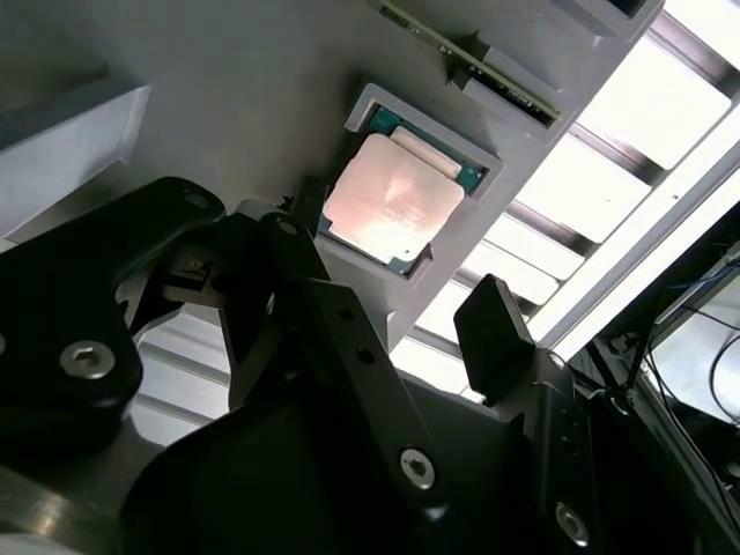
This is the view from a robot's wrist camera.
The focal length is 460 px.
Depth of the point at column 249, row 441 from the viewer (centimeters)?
6.4 cm
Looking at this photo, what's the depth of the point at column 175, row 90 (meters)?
0.165 m
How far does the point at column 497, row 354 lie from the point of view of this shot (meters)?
0.127 m
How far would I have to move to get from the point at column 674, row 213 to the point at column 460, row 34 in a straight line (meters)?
0.124 m
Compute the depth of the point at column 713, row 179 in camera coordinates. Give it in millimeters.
189 mm
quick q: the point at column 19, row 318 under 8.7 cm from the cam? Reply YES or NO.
YES
